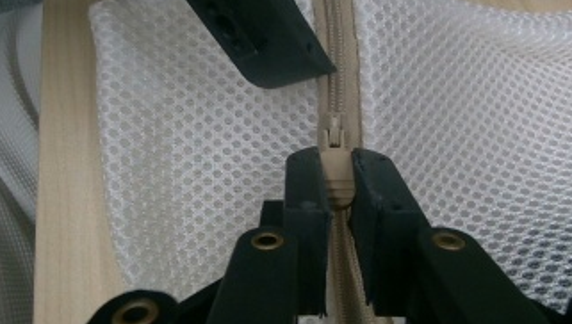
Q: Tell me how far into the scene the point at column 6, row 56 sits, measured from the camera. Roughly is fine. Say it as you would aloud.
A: Twenty-six centimetres.
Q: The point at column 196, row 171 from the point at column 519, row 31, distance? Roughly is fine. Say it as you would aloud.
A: Thirteen centimetres.
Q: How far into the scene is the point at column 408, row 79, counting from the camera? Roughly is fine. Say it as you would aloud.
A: Eleven centimetres.
